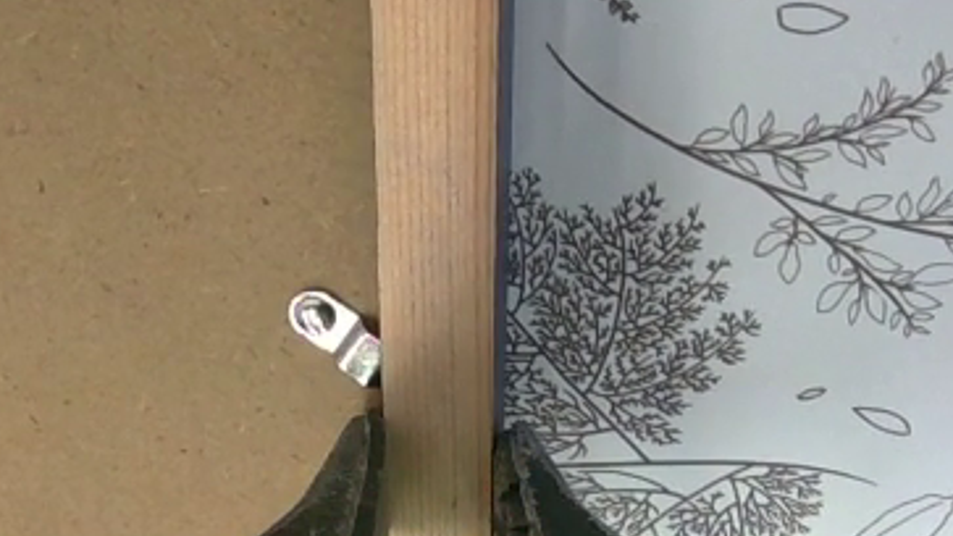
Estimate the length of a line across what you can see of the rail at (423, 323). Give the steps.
True size ≈ 1.5 cm
Edge pixels: (381, 323), (492, 323)
Size in pixels = 492 - 381 = 111 px
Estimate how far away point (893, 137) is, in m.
0.135
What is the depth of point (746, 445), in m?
0.156
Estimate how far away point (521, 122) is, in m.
0.141
